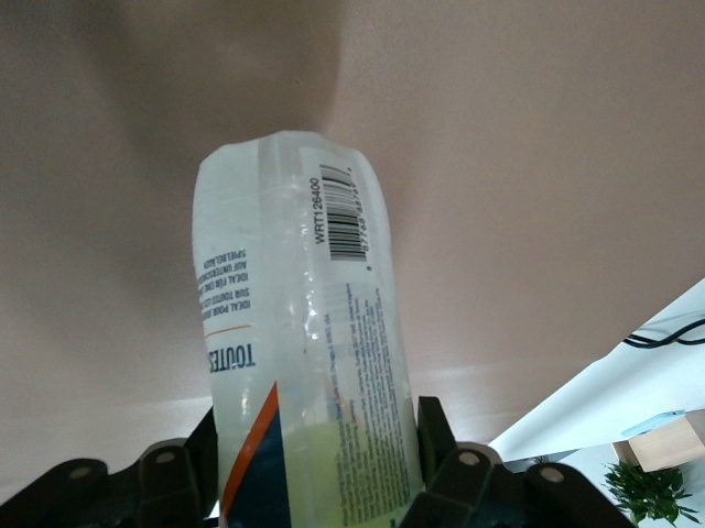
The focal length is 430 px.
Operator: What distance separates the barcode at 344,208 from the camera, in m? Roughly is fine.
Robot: 0.14m
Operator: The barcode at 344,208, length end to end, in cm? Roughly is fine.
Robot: 3cm
